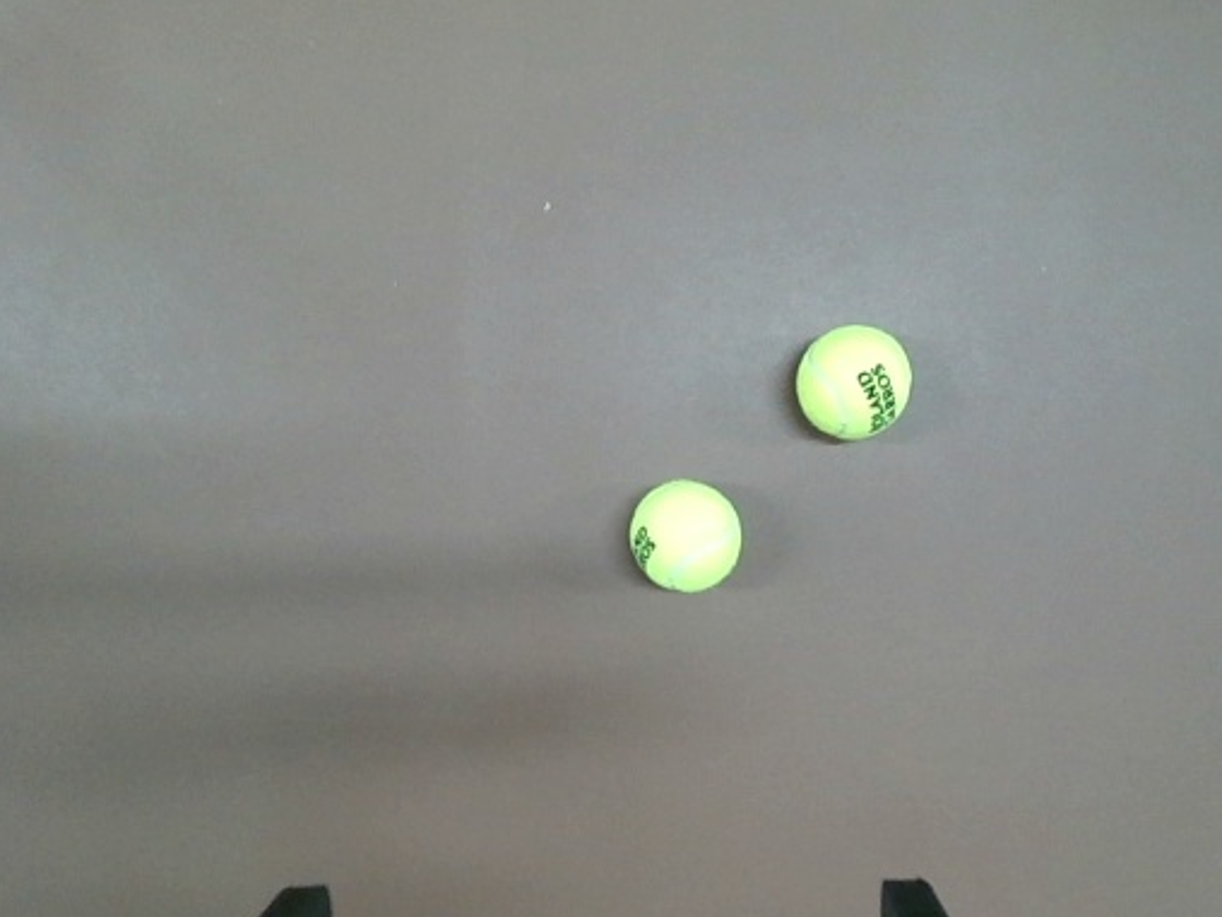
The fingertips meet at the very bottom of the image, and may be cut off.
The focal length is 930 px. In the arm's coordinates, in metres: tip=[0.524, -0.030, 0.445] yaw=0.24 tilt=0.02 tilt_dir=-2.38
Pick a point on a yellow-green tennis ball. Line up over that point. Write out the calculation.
Yellow-green tennis ball: pixel (689, 537)
Where the gripper would land: (658, 574)
Gap right in the picture ≈ 0.019 m
Gap up in the picture ≈ 0.022 m
Picture right, in the arm's axes = (cos(yaw), sin(yaw)) = (cos(0.24), sin(0.24)) = (0.971, 0.238)
Picture up, in the arm's axes = (-sin(yaw), cos(yaw)) = (-0.238, 0.971)
Move = gap right × picture right + gap up × picture up = 0.019 × (0.971, 0.238) + 0.022 × (-0.238, 0.971) = (0.013, 0.026) m
Goal = tip + move = (0.524, -0.030) + (0.013, 0.026) = (0.537, -0.004) m
Length of the move = √(0.013² + 0.026²) = 0.029 m
Already lined up (within 0.02 m)? 0.029 ≥ 0.02, so no
